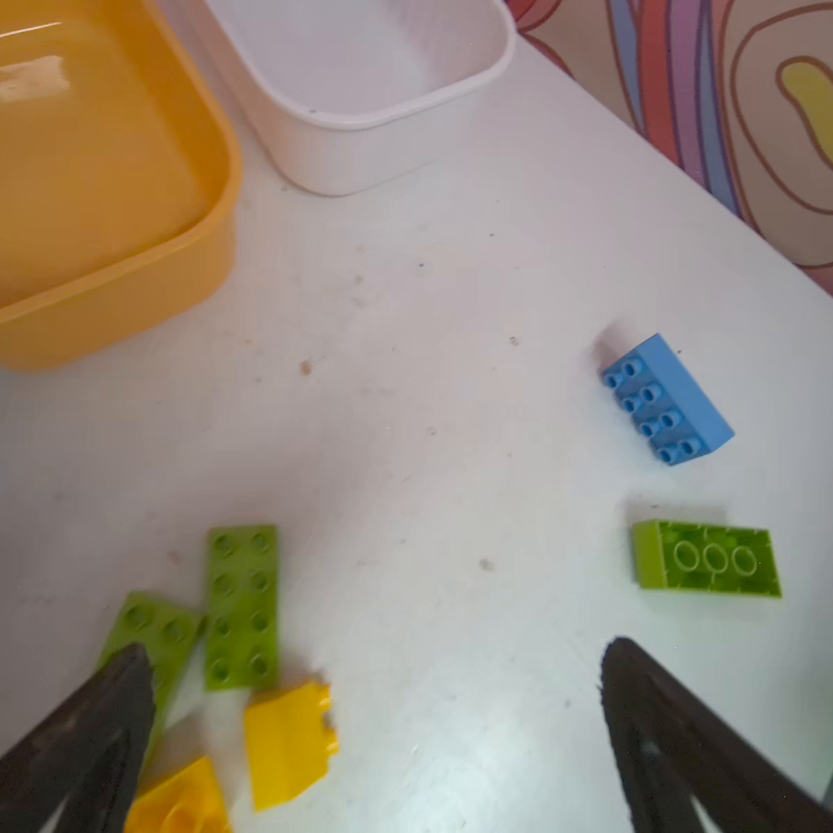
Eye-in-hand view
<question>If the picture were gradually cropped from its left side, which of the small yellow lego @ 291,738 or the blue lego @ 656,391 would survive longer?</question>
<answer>the blue lego</answer>
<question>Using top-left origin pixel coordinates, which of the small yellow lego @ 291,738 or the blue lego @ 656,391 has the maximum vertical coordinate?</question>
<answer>the small yellow lego</answer>
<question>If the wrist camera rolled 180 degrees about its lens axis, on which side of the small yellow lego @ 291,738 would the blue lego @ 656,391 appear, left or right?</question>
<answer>left</answer>
